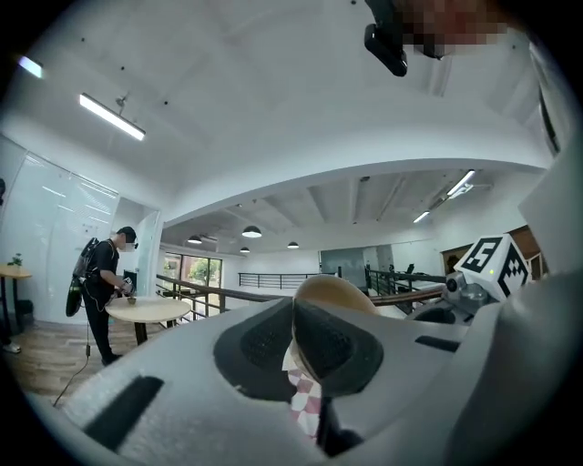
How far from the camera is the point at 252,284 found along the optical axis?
319.61 inches

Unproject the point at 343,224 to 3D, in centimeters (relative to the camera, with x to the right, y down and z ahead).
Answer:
(277.2, -32.8, 694.9)

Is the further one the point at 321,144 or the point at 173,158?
the point at 173,158

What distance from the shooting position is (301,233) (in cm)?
751.0

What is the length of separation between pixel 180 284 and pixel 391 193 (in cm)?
612.7

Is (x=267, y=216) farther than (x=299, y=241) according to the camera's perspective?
No

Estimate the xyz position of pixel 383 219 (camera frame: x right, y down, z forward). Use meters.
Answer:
(4.717, -0.554, 6.282)

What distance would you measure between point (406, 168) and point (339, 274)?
6.412 m

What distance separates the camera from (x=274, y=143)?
65.24 inches

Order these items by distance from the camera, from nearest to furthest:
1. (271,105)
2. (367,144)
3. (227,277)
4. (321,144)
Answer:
1. (367,144)
2. (321,144)
3. (271,105)
4. (227,277)

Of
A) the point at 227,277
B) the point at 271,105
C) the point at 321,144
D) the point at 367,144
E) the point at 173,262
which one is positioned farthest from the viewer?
the point at 227,277

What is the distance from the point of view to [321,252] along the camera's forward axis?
734.3 centimetres

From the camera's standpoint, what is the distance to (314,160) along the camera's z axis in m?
1.365

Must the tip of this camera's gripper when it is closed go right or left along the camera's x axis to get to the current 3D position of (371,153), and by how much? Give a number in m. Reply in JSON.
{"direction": "right", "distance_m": 0.793}

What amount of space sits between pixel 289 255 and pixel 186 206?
6071 mm

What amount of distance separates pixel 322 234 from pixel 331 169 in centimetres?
612.1

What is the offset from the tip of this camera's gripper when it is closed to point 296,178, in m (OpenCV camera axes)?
(0.049, -0.603, 1.290)

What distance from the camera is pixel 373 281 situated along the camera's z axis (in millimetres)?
6024

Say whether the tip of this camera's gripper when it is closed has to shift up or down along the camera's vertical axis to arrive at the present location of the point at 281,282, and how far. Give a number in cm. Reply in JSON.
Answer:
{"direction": "down", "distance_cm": 291.6}

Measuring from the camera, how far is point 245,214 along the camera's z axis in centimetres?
562.1

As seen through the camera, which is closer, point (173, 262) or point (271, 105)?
point (271, 105)

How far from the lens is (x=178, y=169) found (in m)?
2.616

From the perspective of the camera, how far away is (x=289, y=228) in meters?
7.685

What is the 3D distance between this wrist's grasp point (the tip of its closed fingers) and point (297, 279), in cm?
763.7

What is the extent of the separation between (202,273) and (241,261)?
2.634m

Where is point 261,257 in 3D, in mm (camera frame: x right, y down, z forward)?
(-1799, 1638, 8252)

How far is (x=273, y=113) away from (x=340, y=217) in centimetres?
556.1
